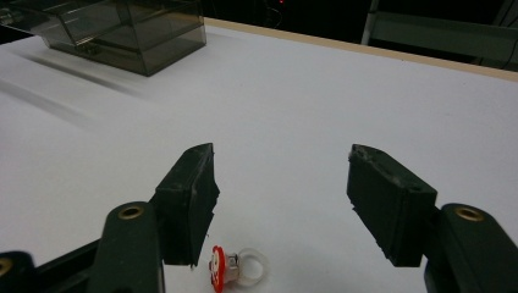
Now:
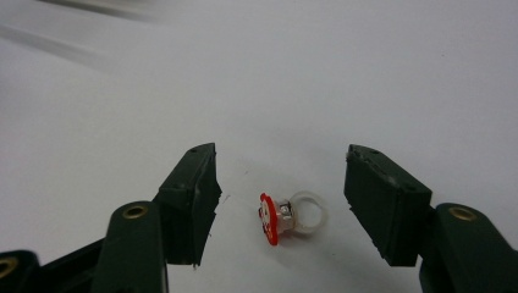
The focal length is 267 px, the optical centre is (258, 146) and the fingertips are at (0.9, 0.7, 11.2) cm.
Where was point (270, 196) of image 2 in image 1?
[222, 247]
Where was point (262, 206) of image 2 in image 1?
[212, 258]
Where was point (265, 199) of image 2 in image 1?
[217, 250]
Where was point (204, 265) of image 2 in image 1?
out of view
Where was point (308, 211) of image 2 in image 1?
[251, 267]
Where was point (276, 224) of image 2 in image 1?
[223, 273]
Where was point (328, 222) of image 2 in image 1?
[267, 277]
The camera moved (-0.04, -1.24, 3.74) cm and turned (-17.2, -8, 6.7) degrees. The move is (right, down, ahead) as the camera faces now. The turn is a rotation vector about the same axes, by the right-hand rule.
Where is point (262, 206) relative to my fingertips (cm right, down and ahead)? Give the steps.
Same point in image 1: (212, 258)
Lens distortion: small
Without the rotation = (212, 258) rotated by (17.2, 8, -6.7) degrees = (260, 173)
Parallax in y = 173 - 206 = -33 px
Pixels from centre = 173 - 146 = 27 px
Depth = (focal length * move down - pixels from centre * move ahead) / parallax = (267 * (-1.24) - 27 * 3.74) / (-33) = (-331.08 - 100.98) / (-33) = -432.06 / (-33) = 13.1 cm
Right of the camera = (x - centre x) * depth / focal length = (262 - 258) * 13.1 / 267 = 0.2 cm
Down from the camera = (y - centre y) * depth / focal length = (206 - 146) * 13.1 / 267 = 2.9 cm
From the fingertips = (right, down, depth) - fingertips = (0.2, 2.9, 13.1) - (0.9, 0.7, 11.2) = (-0.7, 2.2, 1.9) cm
Would the fingertips close on that exact spot? no
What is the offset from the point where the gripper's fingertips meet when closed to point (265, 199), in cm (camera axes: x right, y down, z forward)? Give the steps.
Same point in image 1: (217, 250)
Lens distortion: small
Without the rotation = (217, 250) rotated by (17.2, 8, -6.7) degrees = (263, 166)
Parallax in y = 166 - 199 = -33 px
Pixels from centre = 166 - 146 = 20 px
Depth = (focal length * move down - pixels from centre * move ahead) / parallax = (267 * (-1.24) - 20 * 3.74) / (-33) = (-331.08 - 74.8) / (-33) = -405.88 / (-33) = 12.3 cm
Right of the camera = (x - centre x) * depth / focal length = (265 - 258) * 12.3 / 267 = 0.3 cm
Down from the camera = (y - centre y) * depth / focal length = (199 - 146) * 12.3 / 267 = 2.4 cm
From the fingertips = (right, down, depth) - fingertips = (0.3, 2.4, 12.3) - (0.9, 0.7, 11.2) = (-0.6, 1.7, 1.1) cm
Would the fingertips close on that exact spot? no
